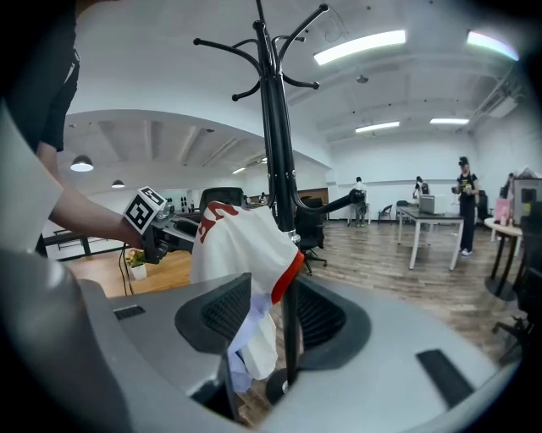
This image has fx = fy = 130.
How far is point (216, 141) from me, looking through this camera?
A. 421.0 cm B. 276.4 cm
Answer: A
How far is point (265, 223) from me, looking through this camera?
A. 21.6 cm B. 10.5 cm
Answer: A
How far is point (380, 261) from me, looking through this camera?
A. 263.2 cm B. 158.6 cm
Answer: B
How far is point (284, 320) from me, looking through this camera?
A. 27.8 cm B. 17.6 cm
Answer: A
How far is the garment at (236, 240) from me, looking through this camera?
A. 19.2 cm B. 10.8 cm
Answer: A
